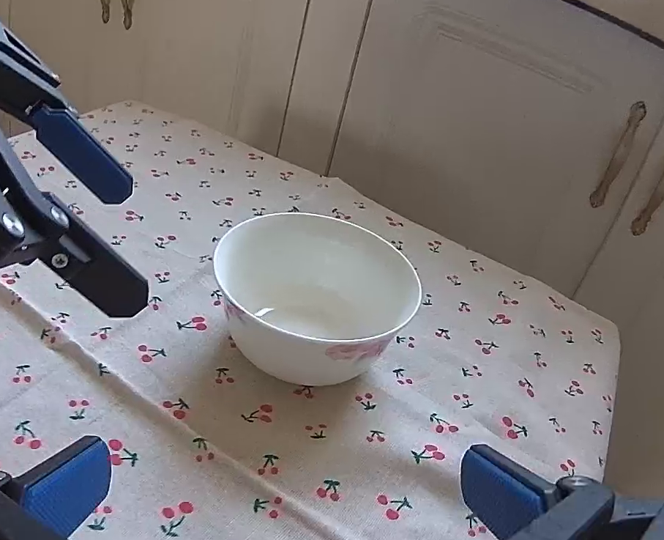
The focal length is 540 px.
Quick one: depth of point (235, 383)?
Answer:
278 mm
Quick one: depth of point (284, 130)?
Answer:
774 mm
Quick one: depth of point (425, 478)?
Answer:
247 mm
